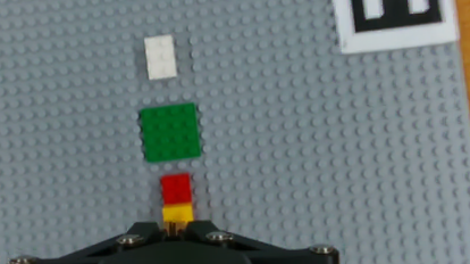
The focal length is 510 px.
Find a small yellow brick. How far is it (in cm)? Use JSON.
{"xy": [176, 212], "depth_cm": 28.2}
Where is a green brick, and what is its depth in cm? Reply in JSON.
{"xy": [170, 138], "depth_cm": 29.5}
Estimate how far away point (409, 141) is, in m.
0.29
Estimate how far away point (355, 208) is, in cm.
28.8
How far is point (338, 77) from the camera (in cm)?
29.2
